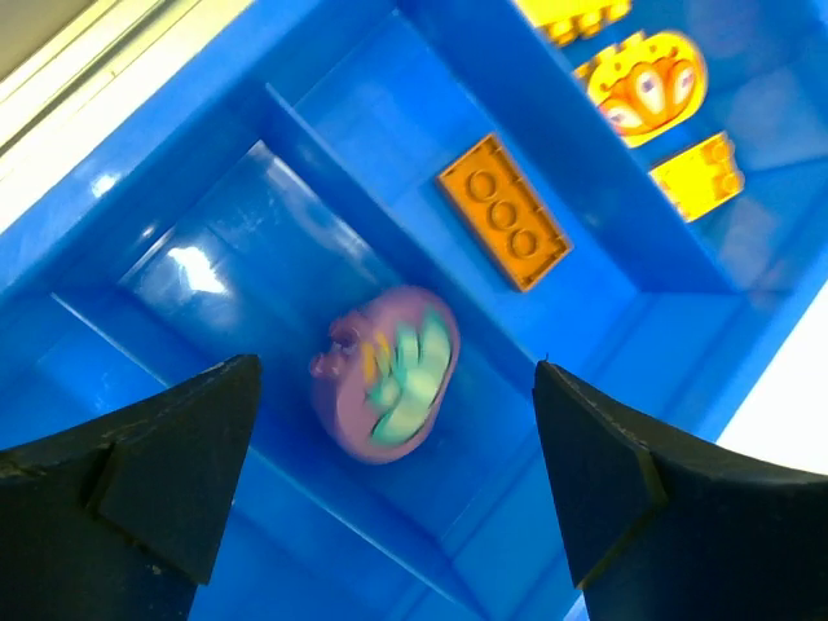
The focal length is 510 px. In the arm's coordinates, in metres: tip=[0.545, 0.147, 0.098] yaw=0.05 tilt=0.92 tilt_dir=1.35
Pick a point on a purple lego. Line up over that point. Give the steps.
Purple lego: pixel (386, 369)
Spot straight below the gripper: (362, 360)
Error right in the picture: about 0.009 m
Error up in the picture: about -0.003 m
Picture right, in the arm's axes = (cos(yaw), sin(yaw)) = (cos(0.05), sin(0.05)) = (0.999, 0.050)
Picture up, in the arm's axes = (-sin(yaw), cos(yaw)) = (-0.050, 0.999)
Move = error right * picture right + error up * picture up = 0.009 * (0.999, 0.050) + (-0.003) * (-0.050, 0.999) = (0.009, -0.003) m
New position = tip + move = (0.545, 0.147) + (0.009, -0.003) = (0.554, 0.144) m
Length of the move = sqrt(0.009^2 + (-0.003)^2) = 0.009 m
Lined up before the move (within 0.02 m)? 0.009 < 0.02, so yes
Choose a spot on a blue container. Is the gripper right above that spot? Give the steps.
Blue container: pixel (274, 199)
Spot straight below the gripper: (362, 360)
Error right in the picture: about -0.029 m
Error up in the picture: about 0.063 m
Picture right, in the arm's axes = (cos(yaw), sin(yaw)) = (cos(0.05), sin(0.05)) = (0.999, 0.050)
Picture up, in the arm's axes = (-sin(yaw), cos(yaw)) = (-0.050, 0.999)
Move = error right * picture right + error up * picture up = -0.029 * (0.999, 0.050) + 0.063 * (-0.050, 0.999) = (-0.032, 0.061) m
New position = tip + move = (0.545, 0.147) + (-0.032, 0.061) = (0.513, 0.208) m
Length of the move = sqrt((-0.032)^2 + 0.061^2) = 0.069 m
Lined up (within 0.02 m)? 0.069 >= 0.02, so no
